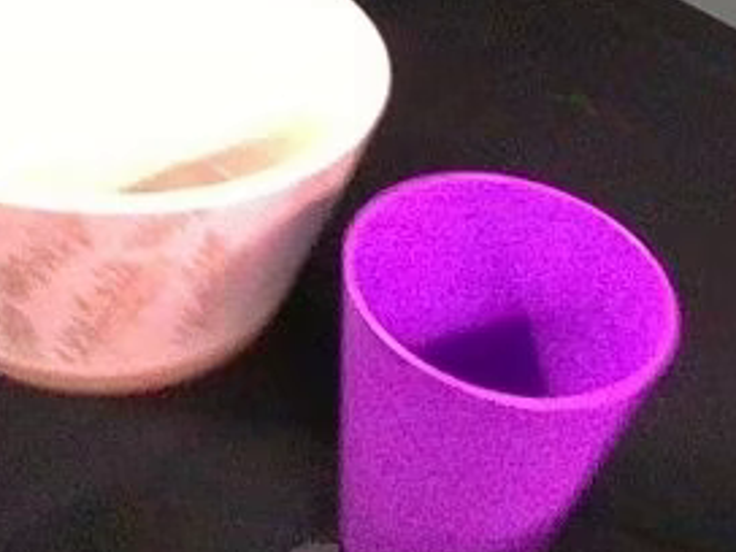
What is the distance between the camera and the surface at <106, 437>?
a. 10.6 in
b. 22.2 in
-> a
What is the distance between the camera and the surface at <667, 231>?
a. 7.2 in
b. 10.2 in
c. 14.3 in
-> c
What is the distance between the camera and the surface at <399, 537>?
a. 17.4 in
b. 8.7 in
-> b
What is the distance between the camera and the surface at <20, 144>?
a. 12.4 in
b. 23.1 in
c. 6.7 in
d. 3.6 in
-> a
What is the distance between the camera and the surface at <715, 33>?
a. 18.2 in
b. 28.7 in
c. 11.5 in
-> a
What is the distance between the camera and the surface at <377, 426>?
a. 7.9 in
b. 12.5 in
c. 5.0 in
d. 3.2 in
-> a
